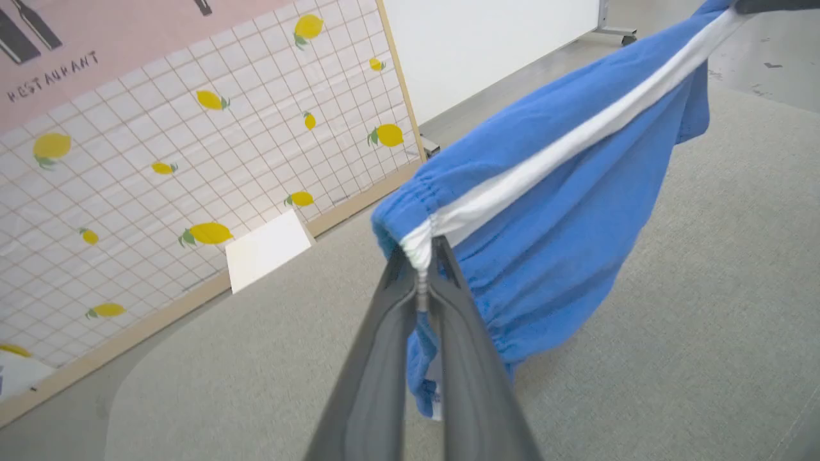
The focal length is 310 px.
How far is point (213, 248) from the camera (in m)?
0.876
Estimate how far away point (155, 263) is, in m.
0.813
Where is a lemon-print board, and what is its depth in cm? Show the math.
Pixel: (248, 129)
Endpoints: (134, 64), (224, 246)
Size in pixels = sqrt((224 - 134)**2 + (246 - 64)**2) = 203 px
True size ~ 48.1 cm
Distance from the camera = focal length * true size / size in pixels = 310 * 48.1 / 203 = 73.5 cm
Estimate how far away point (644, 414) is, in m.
0.247
